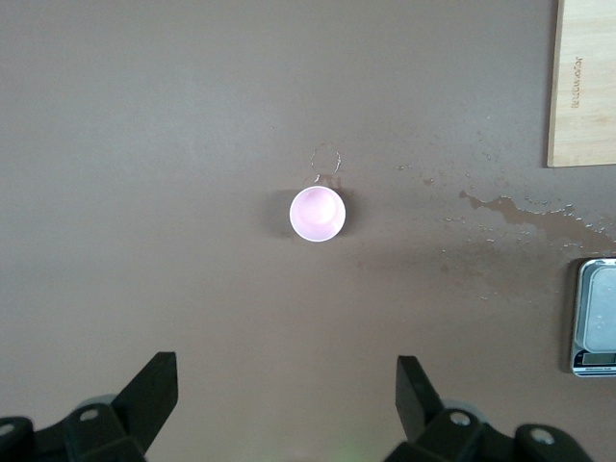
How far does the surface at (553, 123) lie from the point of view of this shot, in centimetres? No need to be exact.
The camera sees the surface at (553, 123) at a depth of 55 centimetres.
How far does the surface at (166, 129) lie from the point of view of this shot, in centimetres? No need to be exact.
The camera sees the surface at (166, 129) at a depth of 58 centimetres.
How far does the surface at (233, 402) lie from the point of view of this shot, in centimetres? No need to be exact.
The camera sees the surface at (233, 402) at a depth of 67 centimetres.
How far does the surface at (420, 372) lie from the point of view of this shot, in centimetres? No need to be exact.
The camera sees the surface at (420, 372) at a depth of 13 centimetres.
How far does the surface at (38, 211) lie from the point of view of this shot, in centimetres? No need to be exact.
The camera sees the surface at (38, 211) at a depth of 61 centimetres.
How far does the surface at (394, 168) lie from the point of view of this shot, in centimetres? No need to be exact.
The camera sees the surface at (394, 168) at a depth of 58 centimetres.
